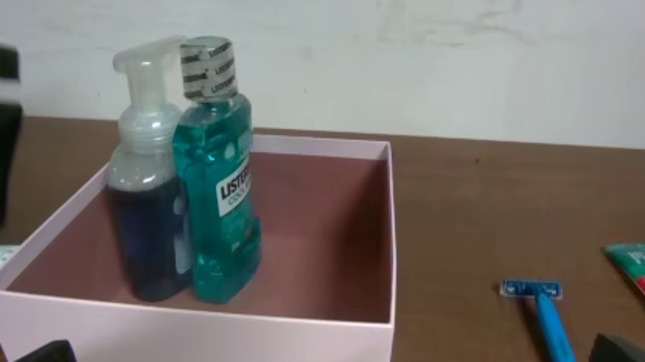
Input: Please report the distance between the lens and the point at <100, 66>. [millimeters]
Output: 627 mm.
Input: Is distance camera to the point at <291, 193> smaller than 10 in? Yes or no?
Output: No.
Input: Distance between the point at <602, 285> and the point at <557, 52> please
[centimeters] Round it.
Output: 29 cm.
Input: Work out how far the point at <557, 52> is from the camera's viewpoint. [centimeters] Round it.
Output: 56 cm.
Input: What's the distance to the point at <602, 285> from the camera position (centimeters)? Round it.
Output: 38 cm.
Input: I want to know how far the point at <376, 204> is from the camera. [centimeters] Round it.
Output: 40 cm.
